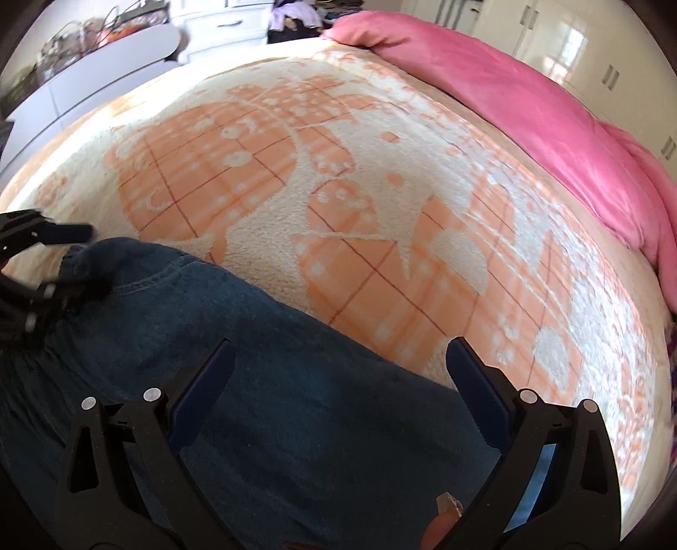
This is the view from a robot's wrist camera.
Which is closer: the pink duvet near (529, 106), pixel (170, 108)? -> pixel (170, 108)
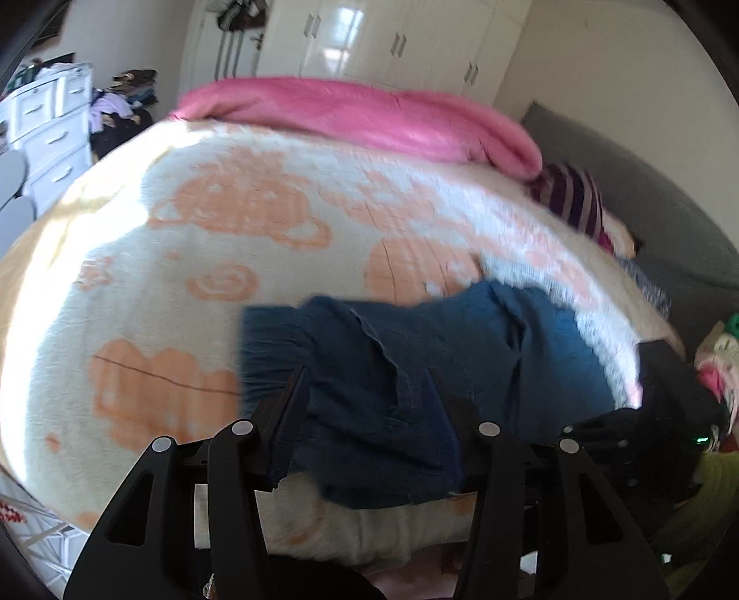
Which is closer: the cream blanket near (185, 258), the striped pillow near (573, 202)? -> the cream blanket
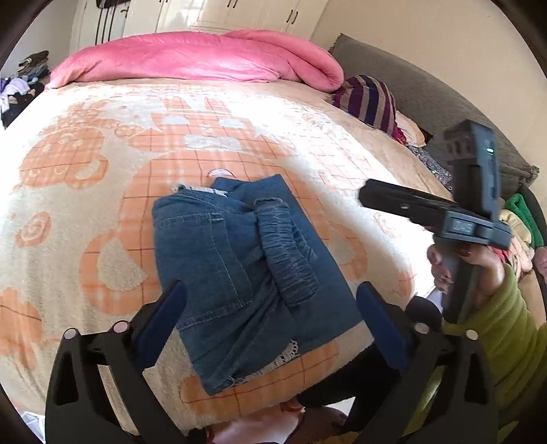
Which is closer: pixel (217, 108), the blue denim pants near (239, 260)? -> the blue denim pants near (239, 260)
